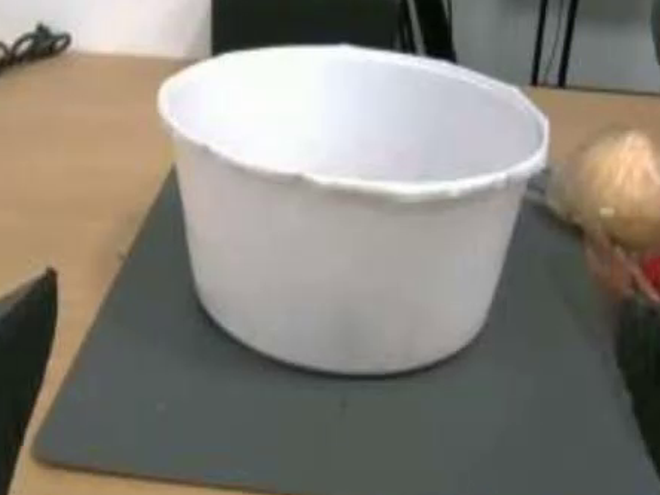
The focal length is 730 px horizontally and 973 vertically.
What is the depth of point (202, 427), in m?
0.363
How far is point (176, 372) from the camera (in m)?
0.397
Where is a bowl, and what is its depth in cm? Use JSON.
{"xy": [353, 204], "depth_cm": 33.9}
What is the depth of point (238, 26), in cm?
77.6
